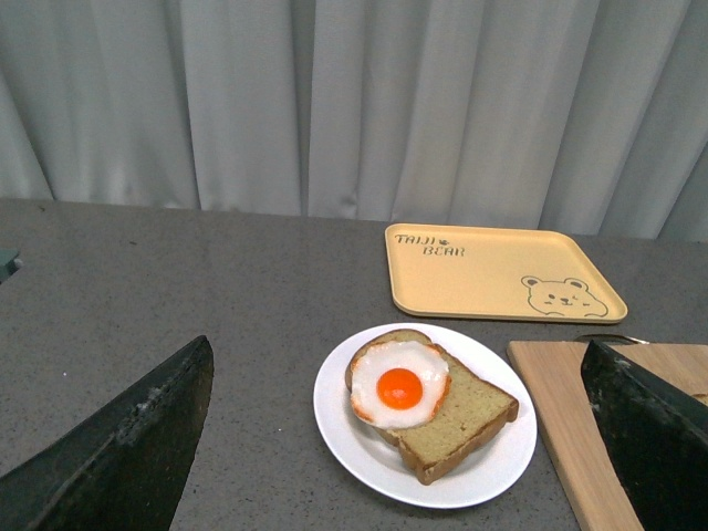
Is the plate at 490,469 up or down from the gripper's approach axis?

You'd move down.

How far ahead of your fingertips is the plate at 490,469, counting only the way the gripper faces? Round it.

Still 0.15 m.

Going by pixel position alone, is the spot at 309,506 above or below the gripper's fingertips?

The spot at 309,506 appears below the gripper's fingertips in the shot.

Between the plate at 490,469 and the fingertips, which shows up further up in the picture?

In the picture, the fingertips appear further up.

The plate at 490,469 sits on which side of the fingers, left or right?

The answer is right.

